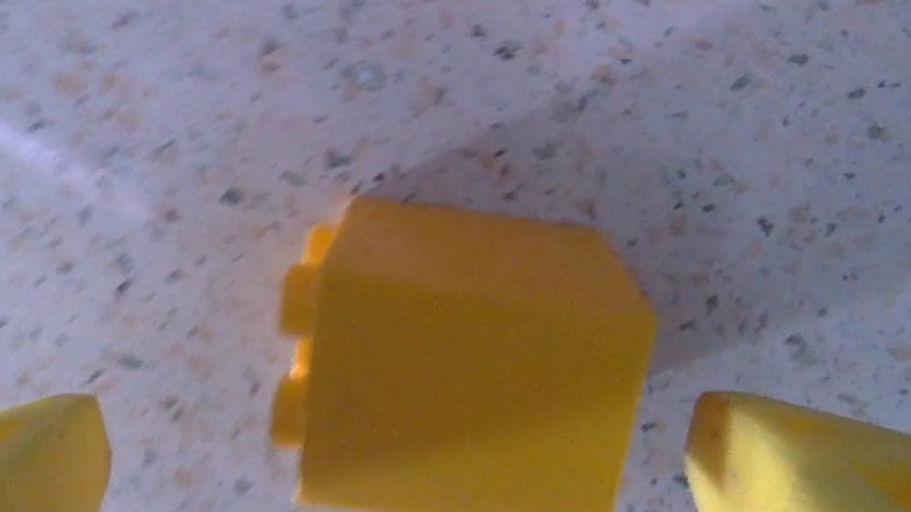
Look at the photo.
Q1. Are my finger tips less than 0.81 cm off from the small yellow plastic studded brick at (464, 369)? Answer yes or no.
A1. no

